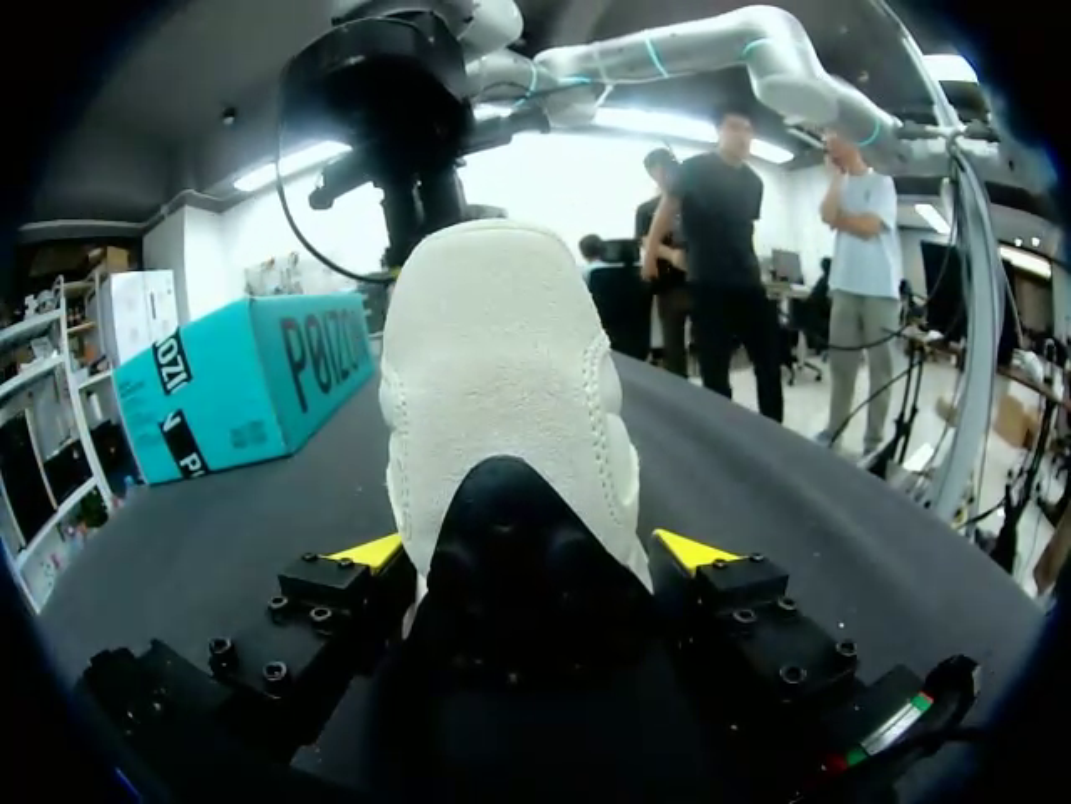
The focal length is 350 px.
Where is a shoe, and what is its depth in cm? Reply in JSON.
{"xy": [496, 347], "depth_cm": 8.4}
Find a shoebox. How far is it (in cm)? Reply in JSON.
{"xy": [240, 386], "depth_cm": 24.6}
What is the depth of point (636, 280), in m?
1.94
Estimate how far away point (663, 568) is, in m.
0.09
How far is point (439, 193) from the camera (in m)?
0.16
